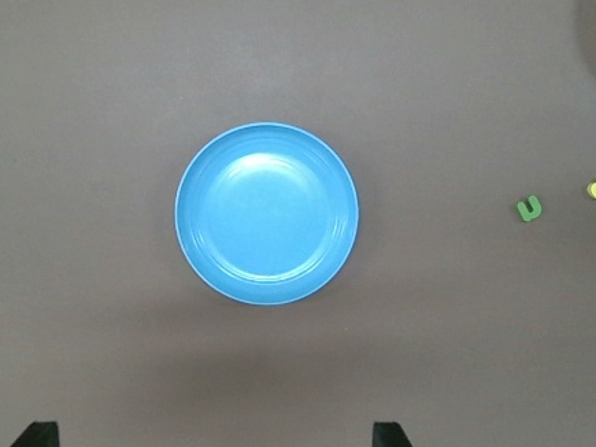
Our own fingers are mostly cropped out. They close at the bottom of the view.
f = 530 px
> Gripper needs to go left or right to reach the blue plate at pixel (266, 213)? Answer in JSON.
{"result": "right"}
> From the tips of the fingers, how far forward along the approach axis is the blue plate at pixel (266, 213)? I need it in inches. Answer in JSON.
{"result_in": 17.1}
